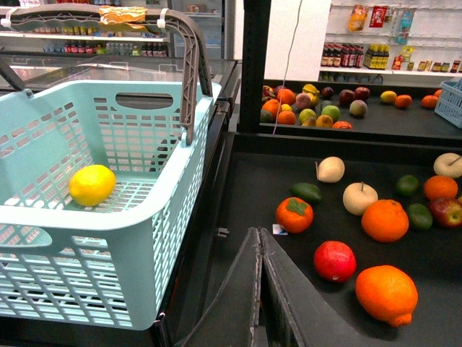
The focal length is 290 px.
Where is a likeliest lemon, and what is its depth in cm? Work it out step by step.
Location: (92, 184)
Opposite edges: (75, 201), (108, 168)
Apparent size = sqrt((108 - 75)^2 + (201 - 168)^2) = 47 px
True size ≈ 7.4 cm
Depth = focal length * true size / apparent size = 290 * 7.4 / 47 = 45.7 cm
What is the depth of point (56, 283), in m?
0.25
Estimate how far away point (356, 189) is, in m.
0.74
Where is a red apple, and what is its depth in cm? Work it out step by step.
Location: (334, 258)
Opposite edges: (314, 261), (355, 261)
Apparent size = 355 - 314 = 41 px
True size ≈ 7.7 cm
Depth = focal length * true size / apparent size = 290 * 7.7 / 41 = 54.5 cm
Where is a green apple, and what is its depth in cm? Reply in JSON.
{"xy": [307, 113], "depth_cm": 123.7}
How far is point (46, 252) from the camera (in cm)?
22.3
